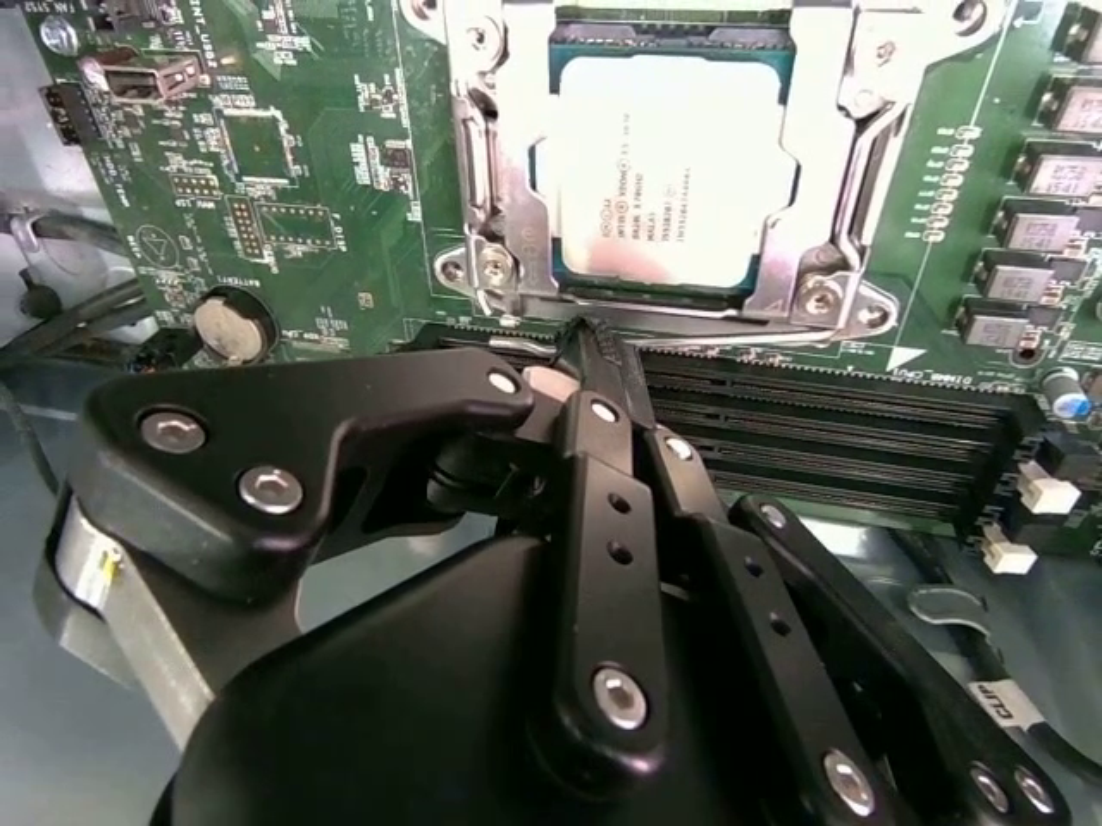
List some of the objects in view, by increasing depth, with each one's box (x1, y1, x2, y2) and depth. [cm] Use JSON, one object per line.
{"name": "metal CPU socket bracket", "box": [399, 0, 1006, 346], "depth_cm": 11.5}
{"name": "metal USB port", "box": [79, 48, 201, 103], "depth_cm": 13.9}
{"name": "black cable", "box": [890, 530, 1102, 786], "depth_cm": 15.4}
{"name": "green motherboard", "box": [22, 0, 1102, 442], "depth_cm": 15.7}
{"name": "black cable", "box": [0, 213, 127, 256], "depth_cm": 20.5}
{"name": "black cable", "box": [34, 299, 150, 358], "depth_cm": 21.4}
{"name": "black cable", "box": [0, 280, 143, 368], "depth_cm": 22.0}

